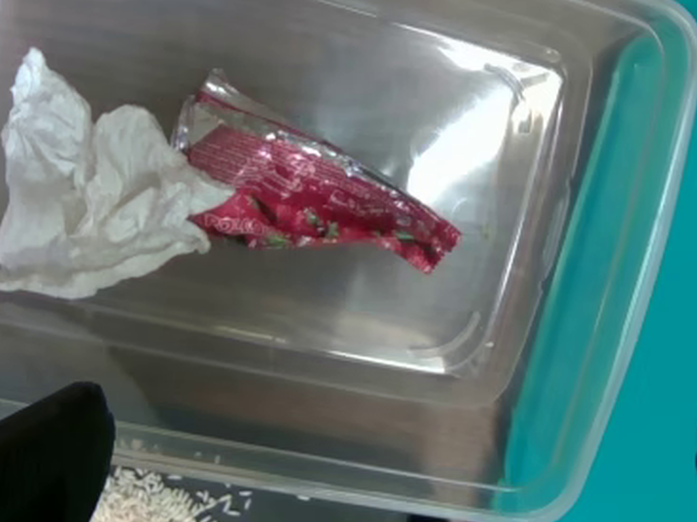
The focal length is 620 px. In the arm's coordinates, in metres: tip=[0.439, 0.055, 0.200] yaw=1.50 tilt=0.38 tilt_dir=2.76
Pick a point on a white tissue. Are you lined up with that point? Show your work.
White tissue: pixel (109, 188)
Where the gripper would land: (355, 240)
Error right in the picture: about -0.096 m
Error up in the picture: about 0.023 m
Picture right, in the arm's axes = (cos(yaw), sin(yaw)) = (cos(1.50), sin(1.50)) = (0.071, 0.997)
Picture up, in the arm's axes = (-sin(yaw), cos(yaw)) = (-0.997, 0.071)
Move = error right * picture right + error up * picture up = -0.096 * (0.071, 0.997) + 0.023 * (-0.997, 0.071) = (-0.030, -0.094) m
Goal = tip + move = (0.439, 0.055) + (-0.030, -0.094) = (0.409, -0.039) m
Distance to move = sqrt((-0.030)^2 + (-0.094)^2) = 0.099 m
Lined up (within 0.02 m)? 0.099 >= 0.02, so no
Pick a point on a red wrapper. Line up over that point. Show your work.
Red wrapper: pixel (312, 200)
Where the gripper would land: (355, 240)
Error right in the picture: about -0.018 m
Error up in the picture: about 0.018 m
Picture right, in the arm's axes = (cos(yaw), sin(yaw)) = (cos(1.50), sin(1.50)) = (0.071, 0.997)
Picture up, in the arm's axes = (-sin(yaw), cos(yaw)) = (-0.997, 0.071)
Move = error right * picture right + error up * picture up = -0.018 * (0.071, 0.997) + 0.018 * (-0.997, 0.071) = (-0.019, -0.017) m
Goal = tip + move = (0.439, 0.055) + (-0.019, -0.017) = (0.420, 0.038) m
Distance to move = sqrt((-0.019)^2 + (-0.017)^2) = 0.025 m
Lined up before the move (within 0.02 m)? 0.025 >= 0.02, so no
